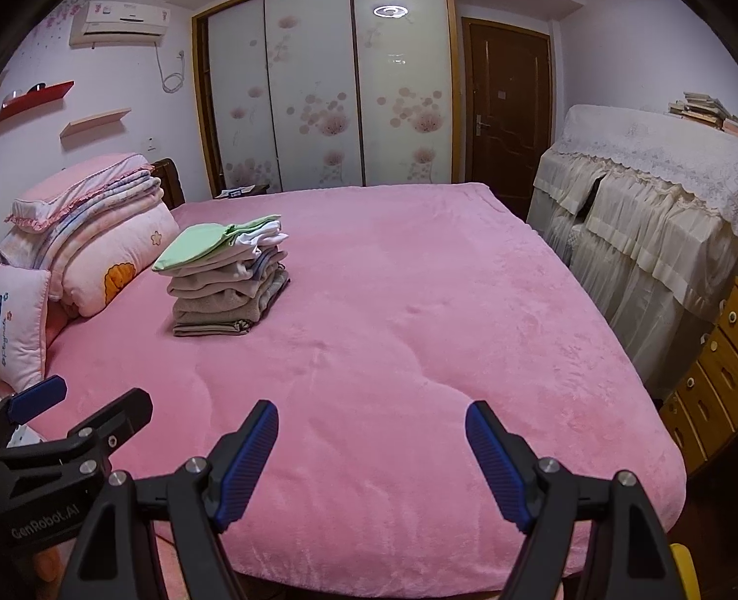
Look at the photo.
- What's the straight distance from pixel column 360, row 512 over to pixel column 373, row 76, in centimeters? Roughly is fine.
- 236 cm
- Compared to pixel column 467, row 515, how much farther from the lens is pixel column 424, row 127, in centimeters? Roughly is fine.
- 167 cm
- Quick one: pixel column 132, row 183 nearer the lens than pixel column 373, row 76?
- Yes
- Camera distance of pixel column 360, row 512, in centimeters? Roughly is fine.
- 25 cm
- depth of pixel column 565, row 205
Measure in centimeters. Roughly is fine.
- 127 cm
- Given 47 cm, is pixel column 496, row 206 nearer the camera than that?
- No
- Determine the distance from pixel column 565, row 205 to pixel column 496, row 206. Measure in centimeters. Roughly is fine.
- 51 cm
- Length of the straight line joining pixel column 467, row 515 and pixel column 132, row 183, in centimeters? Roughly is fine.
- 131 cm
